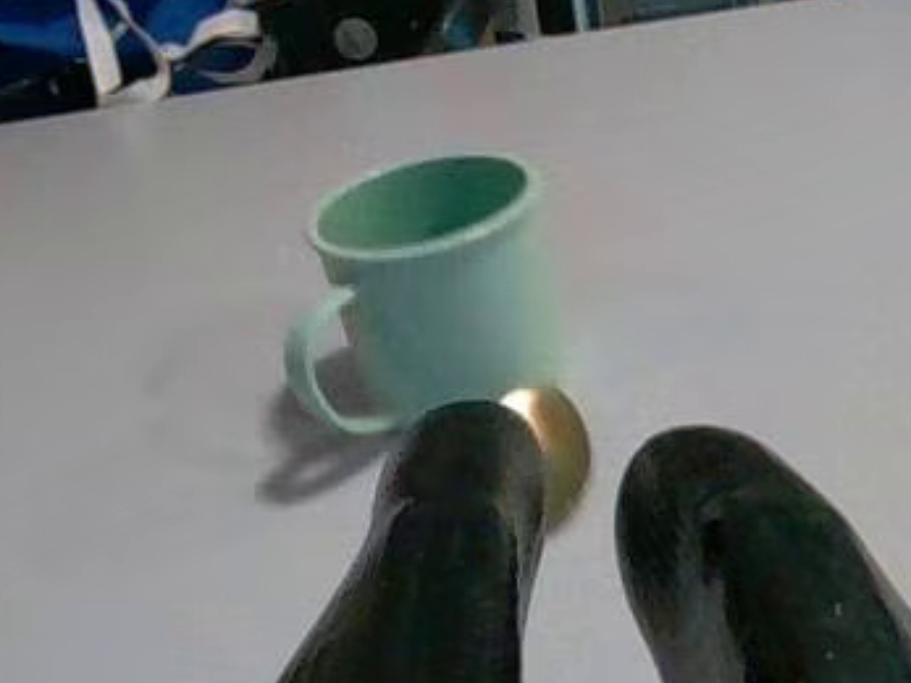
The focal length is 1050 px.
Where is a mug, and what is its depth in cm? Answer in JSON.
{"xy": [439, 290], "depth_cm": 32.9}
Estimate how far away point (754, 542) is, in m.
0.08
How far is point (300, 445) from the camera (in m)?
0.38
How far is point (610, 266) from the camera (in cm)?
43.9
